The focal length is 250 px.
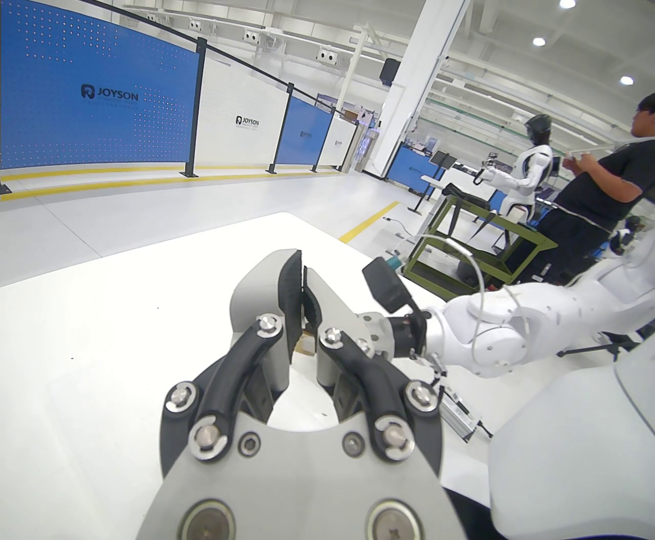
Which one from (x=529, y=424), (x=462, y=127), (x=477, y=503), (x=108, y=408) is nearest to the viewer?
(x=108, y=408)

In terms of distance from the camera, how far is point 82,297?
33.2 centimetres

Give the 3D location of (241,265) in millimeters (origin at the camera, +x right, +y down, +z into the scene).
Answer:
(-145, -15, 520)

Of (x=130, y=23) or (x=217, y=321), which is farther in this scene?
(x=130, y=23)

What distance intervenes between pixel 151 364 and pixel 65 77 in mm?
2075

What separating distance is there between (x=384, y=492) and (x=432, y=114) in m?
6.918

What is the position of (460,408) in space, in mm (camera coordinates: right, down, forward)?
(706, 639, 1109)

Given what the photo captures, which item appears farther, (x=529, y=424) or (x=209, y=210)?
(x=209, y=210)

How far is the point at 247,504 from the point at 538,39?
6.576 m

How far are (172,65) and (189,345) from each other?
2.424 meters

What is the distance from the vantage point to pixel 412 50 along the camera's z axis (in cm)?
337.3

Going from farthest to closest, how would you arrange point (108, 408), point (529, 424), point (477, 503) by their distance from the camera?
1. point (477, 503)
2. point (529, 424)
3. point (108, 408)

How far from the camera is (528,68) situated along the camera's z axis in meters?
3.942

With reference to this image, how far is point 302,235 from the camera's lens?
2.390ft

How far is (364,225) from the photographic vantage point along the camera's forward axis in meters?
3.033

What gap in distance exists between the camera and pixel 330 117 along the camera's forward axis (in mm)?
4199

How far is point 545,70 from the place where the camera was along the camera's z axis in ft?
12.589

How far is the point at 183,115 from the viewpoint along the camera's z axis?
6.863 feet

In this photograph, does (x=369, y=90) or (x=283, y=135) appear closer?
(x=283, y=135)

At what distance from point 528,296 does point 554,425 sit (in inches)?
5.85

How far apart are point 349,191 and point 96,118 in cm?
332.9

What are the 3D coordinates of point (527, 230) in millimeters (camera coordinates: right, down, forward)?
(1501, -294, 1611)

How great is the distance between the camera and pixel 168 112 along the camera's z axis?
6.428ft
